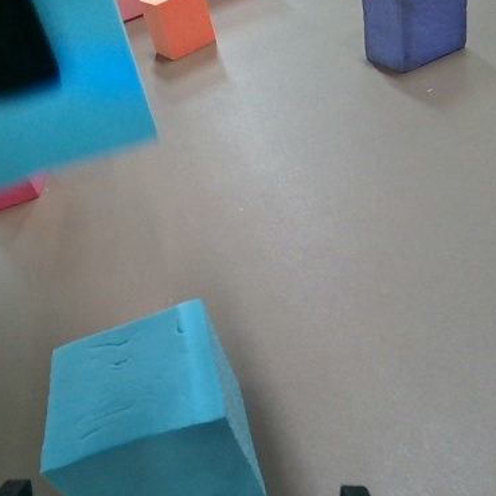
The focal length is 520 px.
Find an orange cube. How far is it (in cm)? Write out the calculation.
Position in the image: (178, 20)
Opposite edges: (149, 30), (207, 9)
Span in the image = sqrt((207 - 149)^2 + (30 - 9)^2) = 62 px
Actual span: about 7.4 cm
Distance from the camera = focal length * actual span / span in the image = 520 * 7.4 / 62 = 62.1 cm
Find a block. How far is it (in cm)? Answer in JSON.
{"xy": [148, 450], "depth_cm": 16.8}
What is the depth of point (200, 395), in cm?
17.0
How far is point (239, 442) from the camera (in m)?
0.175
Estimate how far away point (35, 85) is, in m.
0.117
